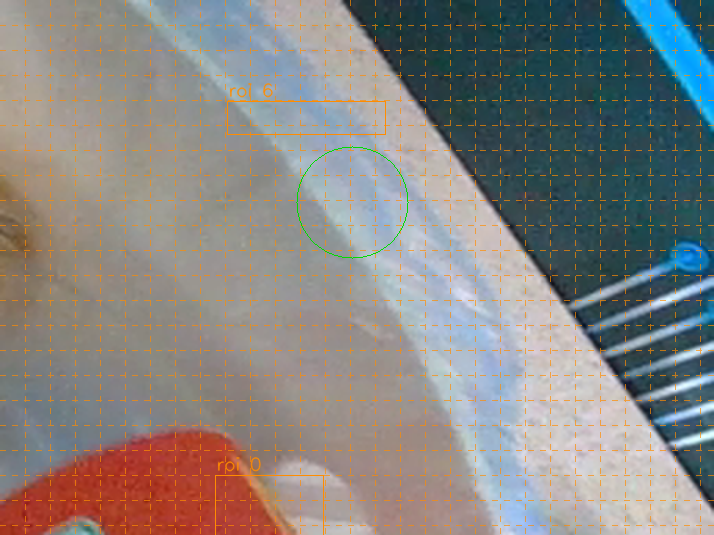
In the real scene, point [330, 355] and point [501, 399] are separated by 28 millimetres, point to point.
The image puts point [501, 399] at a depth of 169 millimetres.
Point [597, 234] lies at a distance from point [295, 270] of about 475 millimetres.
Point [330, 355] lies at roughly 168 millimetres from the camera.
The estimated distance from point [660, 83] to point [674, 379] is 187 millimetres.
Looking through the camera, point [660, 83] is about 552 millimetres away.
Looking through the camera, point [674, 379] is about 645 millimetres away.
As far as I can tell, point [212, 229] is 171 millimetres from the camera.
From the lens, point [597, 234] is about 619 millimetres away.
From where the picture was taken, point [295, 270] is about 167 millimetres away.
